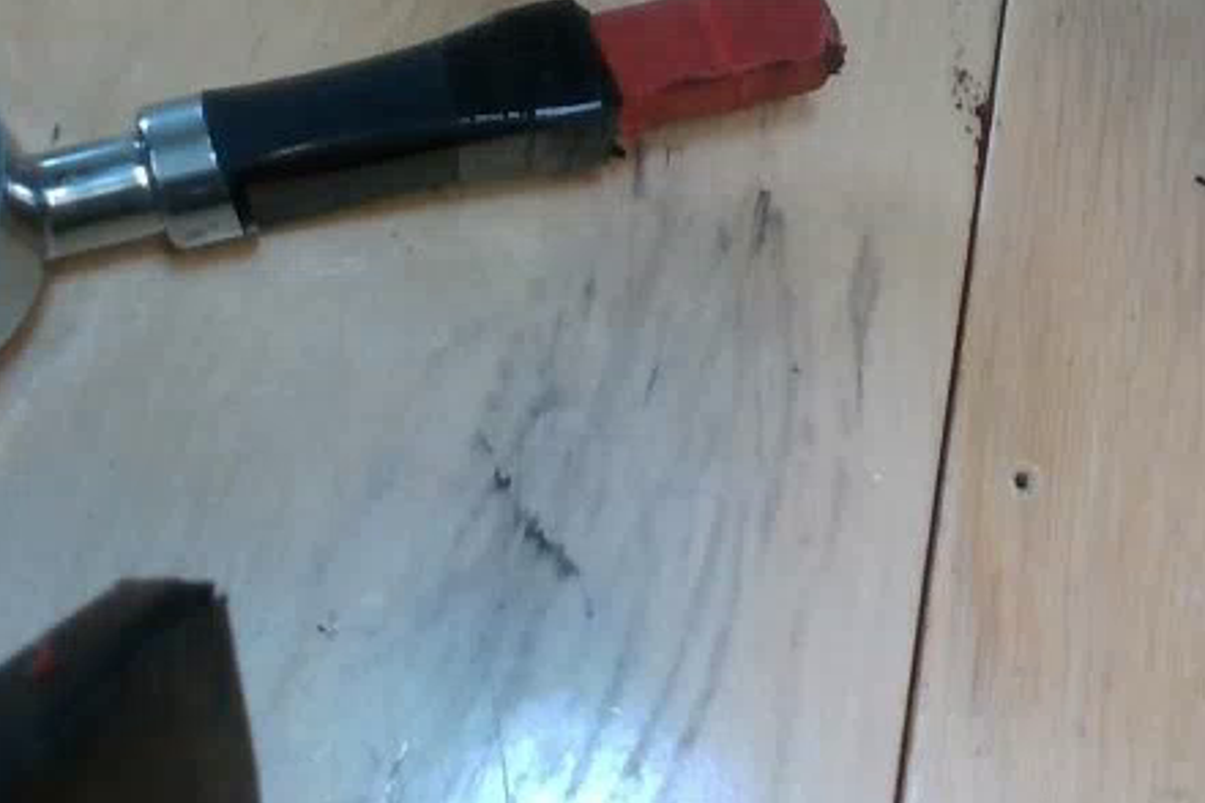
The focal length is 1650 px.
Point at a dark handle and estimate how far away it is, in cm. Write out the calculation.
Pixel: (506, 99)
Edges: (222, 170), (609, 73)
Apparent size = √((609 - 222)² + (170 - 73)²) = 399 px
Actual size ≈ 7.1 cm
Depth = focal length · actual size / apparent size = 1650 · 7.1 / 399 = 29.4 cm
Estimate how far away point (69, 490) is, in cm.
28.3
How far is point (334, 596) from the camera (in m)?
0.285
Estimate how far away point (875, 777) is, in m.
0.292
